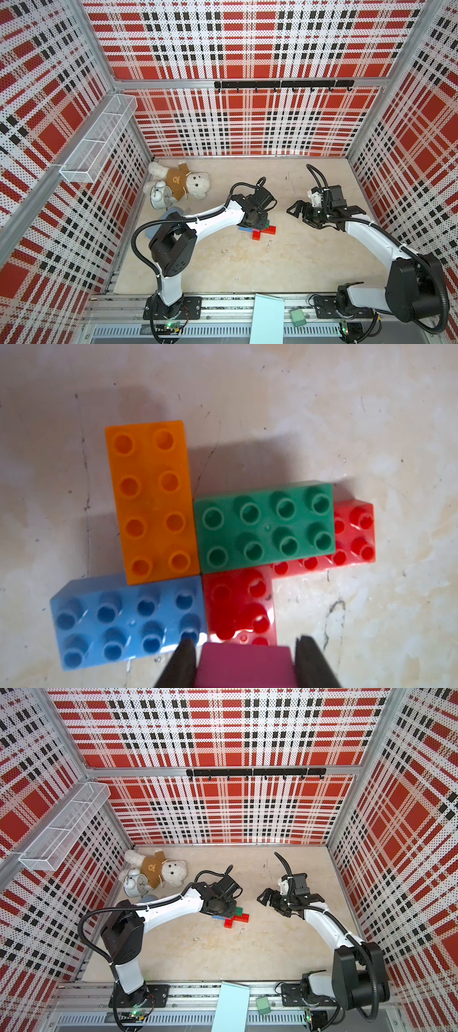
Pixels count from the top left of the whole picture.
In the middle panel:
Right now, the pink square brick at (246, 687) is 0.016 meters from the gripper tips.
